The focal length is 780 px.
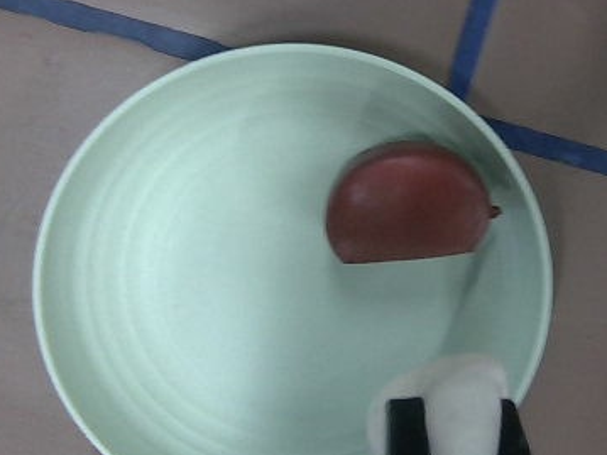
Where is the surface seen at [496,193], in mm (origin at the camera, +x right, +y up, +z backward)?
(76, 13, -302)

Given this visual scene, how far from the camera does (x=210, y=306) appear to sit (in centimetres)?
34.4

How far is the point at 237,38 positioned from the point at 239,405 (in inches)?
6.10

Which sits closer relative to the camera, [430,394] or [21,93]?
[430,394]

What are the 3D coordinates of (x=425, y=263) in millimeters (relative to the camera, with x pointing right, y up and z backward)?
(51, -15, -325)

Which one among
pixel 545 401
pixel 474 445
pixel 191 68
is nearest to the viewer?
pixel 474 445

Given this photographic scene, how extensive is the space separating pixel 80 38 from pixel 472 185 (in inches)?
6.53

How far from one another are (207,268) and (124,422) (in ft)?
0.224

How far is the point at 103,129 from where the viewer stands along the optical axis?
29.9 cm

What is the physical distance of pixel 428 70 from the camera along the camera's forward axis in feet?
1.041

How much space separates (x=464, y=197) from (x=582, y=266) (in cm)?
7.8

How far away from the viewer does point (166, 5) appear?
31.6 centimetres

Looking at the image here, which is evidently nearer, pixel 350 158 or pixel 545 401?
pixel 350 158

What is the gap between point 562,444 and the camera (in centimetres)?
35.7

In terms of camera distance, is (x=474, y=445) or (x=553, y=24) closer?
(x=474, y=445)

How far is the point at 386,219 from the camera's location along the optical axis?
11.81 inches

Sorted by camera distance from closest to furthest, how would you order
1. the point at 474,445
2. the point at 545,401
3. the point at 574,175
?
the point at 474,445
the point at 574,175
the point at 545,401

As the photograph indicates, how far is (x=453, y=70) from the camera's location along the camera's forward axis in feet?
1.034

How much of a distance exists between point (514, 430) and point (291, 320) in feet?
0.669

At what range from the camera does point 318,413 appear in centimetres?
34.0

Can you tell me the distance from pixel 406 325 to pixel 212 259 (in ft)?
0.285

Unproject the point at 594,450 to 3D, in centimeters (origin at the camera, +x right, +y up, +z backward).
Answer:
(13.4, -10.3, -35.7)

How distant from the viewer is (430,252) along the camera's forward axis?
1.005 feet
